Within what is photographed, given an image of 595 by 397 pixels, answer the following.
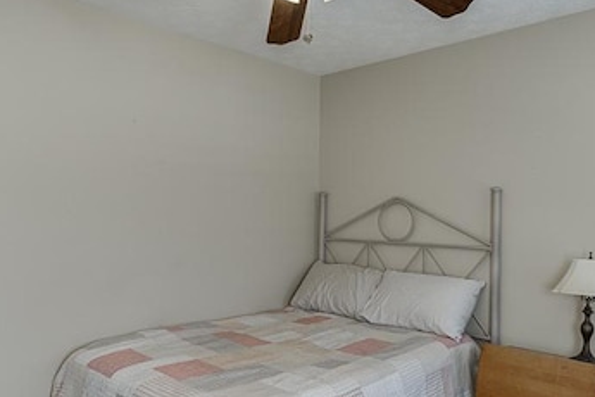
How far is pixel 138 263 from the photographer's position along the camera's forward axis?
2902 millimetres

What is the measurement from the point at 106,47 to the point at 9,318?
147 centimetres

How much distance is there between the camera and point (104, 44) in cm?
278

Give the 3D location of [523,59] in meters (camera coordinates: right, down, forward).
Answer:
(1.29, -0.79, 3.04)

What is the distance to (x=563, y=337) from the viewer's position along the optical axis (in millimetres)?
2831

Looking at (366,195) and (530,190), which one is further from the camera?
(366,195)

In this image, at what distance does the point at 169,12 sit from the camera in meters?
2.82

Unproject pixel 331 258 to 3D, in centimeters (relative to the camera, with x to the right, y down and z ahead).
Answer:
(26, 46, 396)

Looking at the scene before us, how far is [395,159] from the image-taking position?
3608mm

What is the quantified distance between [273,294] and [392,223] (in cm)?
98

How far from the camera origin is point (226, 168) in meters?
3.40

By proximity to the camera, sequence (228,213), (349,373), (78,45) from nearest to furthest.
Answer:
(349,373) < (78,45) < (228,213)

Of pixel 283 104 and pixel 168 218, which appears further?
pixel 283 104

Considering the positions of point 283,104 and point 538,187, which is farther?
point 283,104

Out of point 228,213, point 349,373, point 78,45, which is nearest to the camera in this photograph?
point 349,373

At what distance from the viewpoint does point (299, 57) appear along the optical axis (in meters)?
3.61

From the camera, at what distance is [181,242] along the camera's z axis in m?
3.12

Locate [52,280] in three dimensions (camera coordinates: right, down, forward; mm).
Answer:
(-1232, 414, 2551)

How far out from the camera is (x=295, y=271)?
388cm

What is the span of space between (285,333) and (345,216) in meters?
1.26

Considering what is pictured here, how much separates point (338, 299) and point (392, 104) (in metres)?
1.39

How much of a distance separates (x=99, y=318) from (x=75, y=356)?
0.86ft

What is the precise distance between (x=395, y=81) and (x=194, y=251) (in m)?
1.79
